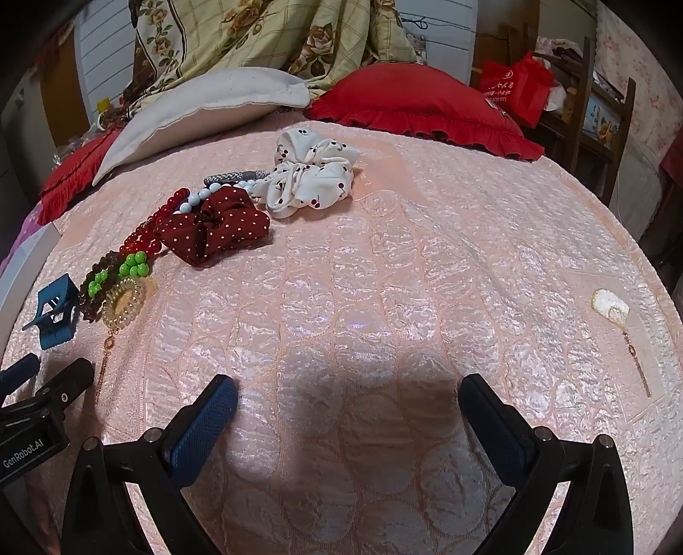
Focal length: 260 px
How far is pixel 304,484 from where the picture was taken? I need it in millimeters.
Estimated at 87 millimeters.

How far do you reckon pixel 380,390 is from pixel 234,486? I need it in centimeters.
Straight line: 7.9 centimeters.

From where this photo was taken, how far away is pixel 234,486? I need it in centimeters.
It's about 8.5 centimeters away.

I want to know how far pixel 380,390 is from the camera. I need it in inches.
Somewhere near 4.4 inches.

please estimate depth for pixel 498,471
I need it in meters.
Close to 0.064 meters.

